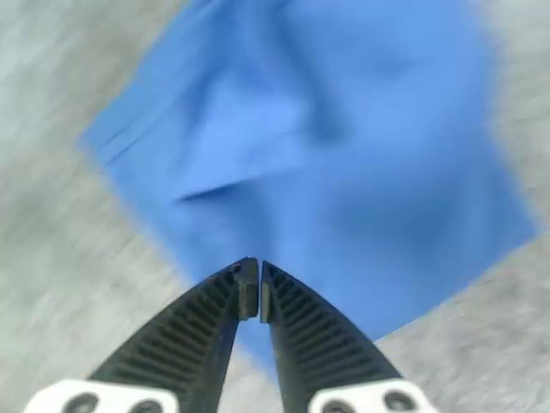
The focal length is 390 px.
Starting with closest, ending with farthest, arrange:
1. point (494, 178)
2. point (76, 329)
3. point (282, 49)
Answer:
point (282, 49)
point (494, 178)
point (76, 329)

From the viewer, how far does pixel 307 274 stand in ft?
0.653

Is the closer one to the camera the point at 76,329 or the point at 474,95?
the point at 474,95

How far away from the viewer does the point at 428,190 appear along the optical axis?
0.186 metres

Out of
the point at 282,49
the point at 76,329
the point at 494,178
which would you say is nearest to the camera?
the point at 282,49

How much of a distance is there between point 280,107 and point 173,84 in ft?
0.158

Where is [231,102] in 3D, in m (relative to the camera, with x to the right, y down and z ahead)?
(-0.023, -0.047, 0.174)

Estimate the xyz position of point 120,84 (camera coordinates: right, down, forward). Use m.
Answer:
(-0.071, -0.054, 0.171)

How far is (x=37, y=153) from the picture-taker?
18.1 centimetres

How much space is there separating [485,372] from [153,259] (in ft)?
0.671

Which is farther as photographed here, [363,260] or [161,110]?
[363,260]

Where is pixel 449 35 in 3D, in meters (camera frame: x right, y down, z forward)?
(0.071, -0.073, 0.165)

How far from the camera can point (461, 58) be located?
0.555 ft

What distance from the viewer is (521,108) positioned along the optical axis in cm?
17.8

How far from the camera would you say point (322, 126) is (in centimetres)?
17.7

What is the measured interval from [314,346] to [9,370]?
220mm

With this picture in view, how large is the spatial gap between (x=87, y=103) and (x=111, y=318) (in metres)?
0.115

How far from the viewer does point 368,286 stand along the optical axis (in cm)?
20.1

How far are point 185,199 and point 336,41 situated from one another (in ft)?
0.328

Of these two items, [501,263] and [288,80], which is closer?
[288,80]

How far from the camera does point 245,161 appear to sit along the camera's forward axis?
0.182m

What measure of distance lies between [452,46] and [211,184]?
4.86 inches

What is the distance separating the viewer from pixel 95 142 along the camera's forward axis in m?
0.180
